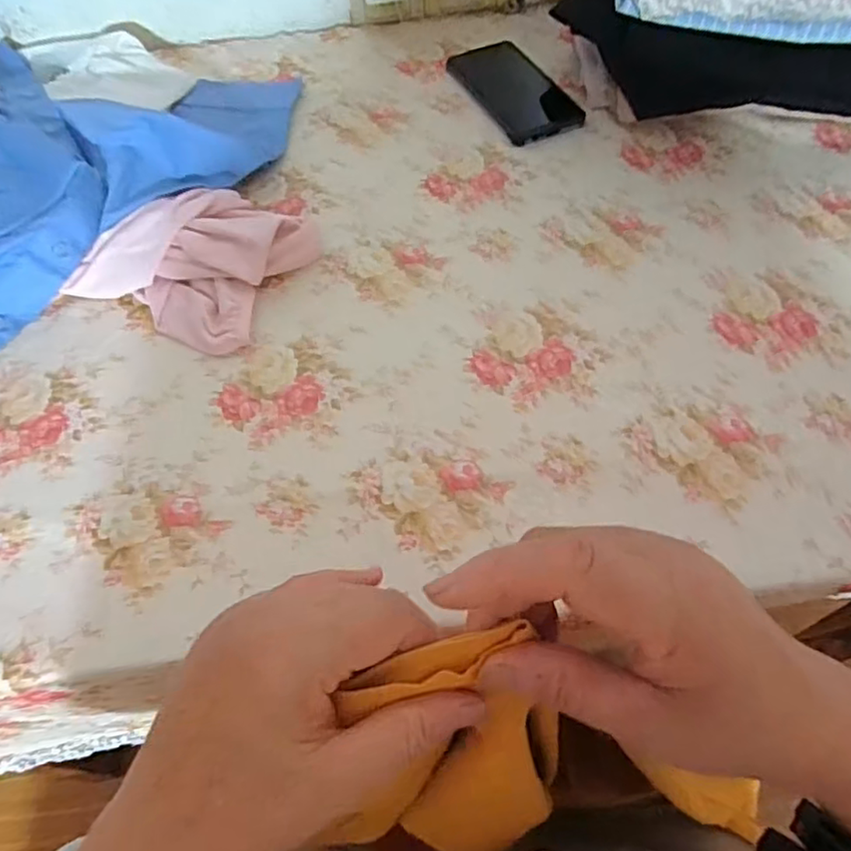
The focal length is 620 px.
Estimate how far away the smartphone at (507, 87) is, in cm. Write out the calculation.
Edges: (447, 60), (584, 124)
Physical size across the view ≈ 15.4 cm
Apparent size = √((584 − 447)² + (124 − 60)²) = 151 px
Distance from the camera = focal length × physical size / apparent size = 620 × 15.4 / 151 = 63.2 cm
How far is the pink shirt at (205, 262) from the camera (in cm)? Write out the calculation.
Edges: (62, 293), (317, 236)
Physical size across the view ≈ 21.2 cm
Apparent size = √((317 − 62)² + (293 − 236)²) = 261 px
Distance from the camera = focal length × physical size / apparent size = 620 × 21.2 / 261 = 50.4 cm
